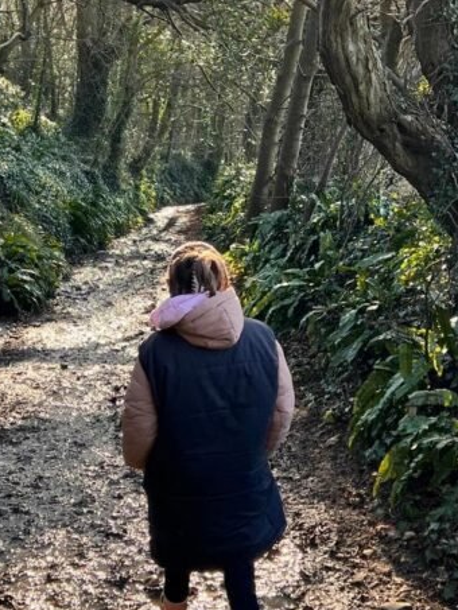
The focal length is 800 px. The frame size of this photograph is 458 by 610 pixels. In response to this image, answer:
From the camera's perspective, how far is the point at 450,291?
6647mm

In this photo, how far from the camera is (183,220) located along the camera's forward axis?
24.2 meters

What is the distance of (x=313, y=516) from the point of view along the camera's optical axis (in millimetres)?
5365

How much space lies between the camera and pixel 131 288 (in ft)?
40.8

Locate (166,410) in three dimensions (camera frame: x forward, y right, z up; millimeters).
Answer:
(3092, -243, -397)

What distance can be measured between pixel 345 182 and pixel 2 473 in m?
6.43

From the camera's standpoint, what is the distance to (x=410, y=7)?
24.7 feet

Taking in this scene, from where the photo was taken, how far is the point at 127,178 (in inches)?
894

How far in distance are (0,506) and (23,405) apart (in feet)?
5.61

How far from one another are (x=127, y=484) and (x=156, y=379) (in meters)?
2.80

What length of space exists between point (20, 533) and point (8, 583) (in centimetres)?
54

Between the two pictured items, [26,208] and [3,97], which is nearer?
[26,208]

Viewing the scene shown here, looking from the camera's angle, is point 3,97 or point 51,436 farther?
point 3,97

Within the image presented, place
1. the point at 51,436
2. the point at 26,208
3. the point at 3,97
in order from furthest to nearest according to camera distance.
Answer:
the point at 3,97
the point at 26,208
the point at 51,436

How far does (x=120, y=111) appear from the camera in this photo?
20.8 m

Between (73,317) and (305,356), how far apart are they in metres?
3.42

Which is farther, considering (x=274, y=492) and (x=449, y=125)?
(x=449, y=125)

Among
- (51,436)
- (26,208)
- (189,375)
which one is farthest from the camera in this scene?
(26,208)

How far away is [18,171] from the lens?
13736mm

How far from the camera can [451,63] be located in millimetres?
7234

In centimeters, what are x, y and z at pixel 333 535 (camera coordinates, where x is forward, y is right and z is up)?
(509, 63, -141)

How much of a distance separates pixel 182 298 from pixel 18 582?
2.22 metres

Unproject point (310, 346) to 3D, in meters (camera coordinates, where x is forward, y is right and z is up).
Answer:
(8.09, 0.80, -0.40)
